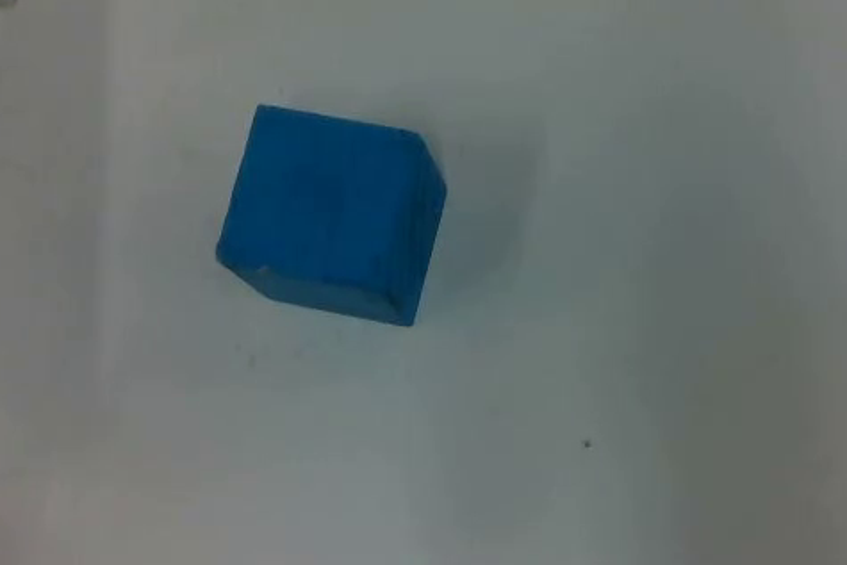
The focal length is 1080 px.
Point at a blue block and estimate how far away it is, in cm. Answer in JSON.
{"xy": [332, 218], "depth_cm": 31.1}
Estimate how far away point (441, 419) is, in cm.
34.8
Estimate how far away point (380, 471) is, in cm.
34.7
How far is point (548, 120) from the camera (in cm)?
36.4
